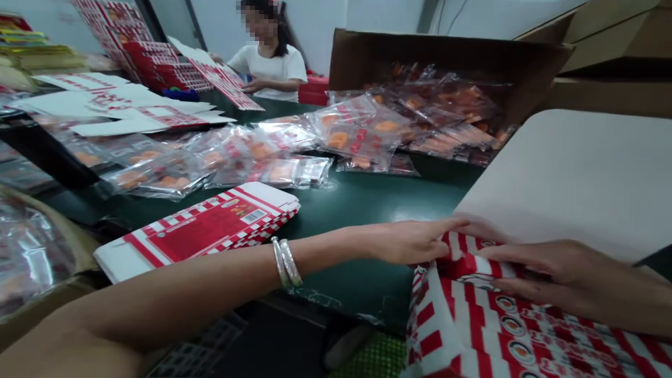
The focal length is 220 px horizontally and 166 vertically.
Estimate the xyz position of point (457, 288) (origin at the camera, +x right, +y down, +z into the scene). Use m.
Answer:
(0.124, 0.134, 0.223)

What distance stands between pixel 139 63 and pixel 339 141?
4.637 feet

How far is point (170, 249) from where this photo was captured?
34.9 centimetres

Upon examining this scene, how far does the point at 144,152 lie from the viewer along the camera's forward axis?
0.679 metres

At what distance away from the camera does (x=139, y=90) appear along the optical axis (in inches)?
42.84

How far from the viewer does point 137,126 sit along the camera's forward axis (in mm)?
776

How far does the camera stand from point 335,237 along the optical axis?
0.197 m

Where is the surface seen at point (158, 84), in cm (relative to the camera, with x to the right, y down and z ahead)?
(-103.7, -81.5, 134.1)

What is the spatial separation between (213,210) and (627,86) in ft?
4.602

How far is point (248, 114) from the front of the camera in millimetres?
1515

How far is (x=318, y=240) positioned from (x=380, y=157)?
545 millimetres

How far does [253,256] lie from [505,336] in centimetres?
22.9

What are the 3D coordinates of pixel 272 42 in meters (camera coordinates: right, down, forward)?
(-0.356, -1.105, 1.271)

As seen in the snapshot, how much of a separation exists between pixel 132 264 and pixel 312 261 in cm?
30.6

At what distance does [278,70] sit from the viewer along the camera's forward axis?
133.2cm

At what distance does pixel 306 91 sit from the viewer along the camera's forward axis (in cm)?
194.6

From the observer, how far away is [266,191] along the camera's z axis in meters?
0.480

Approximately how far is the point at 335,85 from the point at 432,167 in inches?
20.99
